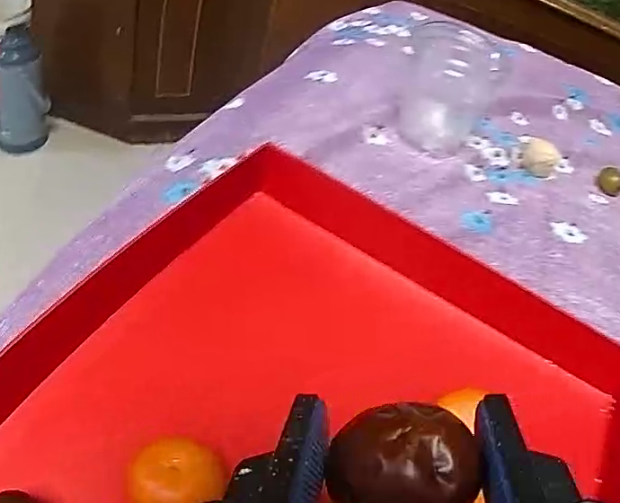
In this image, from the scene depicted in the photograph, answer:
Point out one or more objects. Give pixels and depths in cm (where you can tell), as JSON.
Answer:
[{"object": "round dark brown fruit", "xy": [405, 469], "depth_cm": 9.7}, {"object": "clear jar", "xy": [448, 92]}, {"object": "red tray", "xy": [314, 281], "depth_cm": 26.9}, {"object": "small green fruit", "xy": [608, 179], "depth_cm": 41.5}]

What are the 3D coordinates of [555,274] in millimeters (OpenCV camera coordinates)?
(155, 14, 325)

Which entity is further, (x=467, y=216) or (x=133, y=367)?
(x=467, y=216)

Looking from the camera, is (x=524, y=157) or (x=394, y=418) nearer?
(x=394, y=418)

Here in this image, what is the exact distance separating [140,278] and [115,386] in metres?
0.051

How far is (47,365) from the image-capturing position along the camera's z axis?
0.637 ft

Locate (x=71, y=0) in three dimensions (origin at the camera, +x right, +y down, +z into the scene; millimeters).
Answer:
(-696, -695, 1342)

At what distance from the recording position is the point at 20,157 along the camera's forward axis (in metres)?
1.449

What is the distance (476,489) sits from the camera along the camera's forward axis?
10.1 centimetres

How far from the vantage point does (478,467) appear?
3.98 inches

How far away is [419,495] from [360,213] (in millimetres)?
193

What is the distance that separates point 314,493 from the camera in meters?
0.102

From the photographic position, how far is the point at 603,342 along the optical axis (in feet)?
0.797

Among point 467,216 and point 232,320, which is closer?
point 232,320

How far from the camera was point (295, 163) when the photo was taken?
283 mm

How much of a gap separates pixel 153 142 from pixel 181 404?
150.4 cm

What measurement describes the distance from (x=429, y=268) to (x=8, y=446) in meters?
0.209

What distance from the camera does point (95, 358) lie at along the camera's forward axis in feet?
0.688
